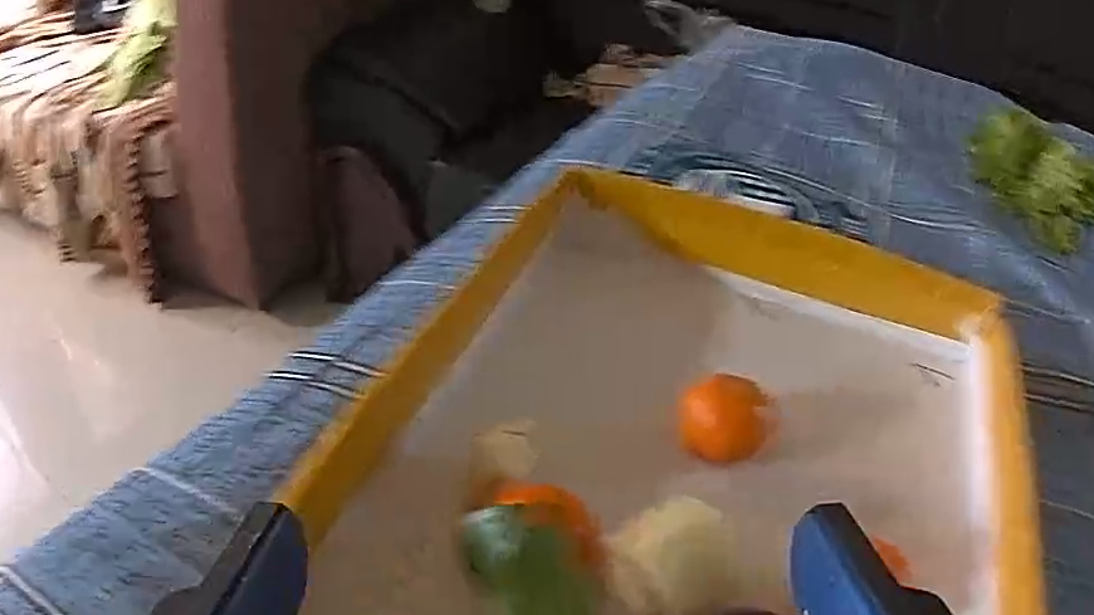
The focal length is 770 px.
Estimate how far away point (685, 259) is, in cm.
38.7
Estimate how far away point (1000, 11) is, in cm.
127.7
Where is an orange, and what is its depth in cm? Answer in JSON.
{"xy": [726, 415], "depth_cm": 28.1}
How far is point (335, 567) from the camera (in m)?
0.23
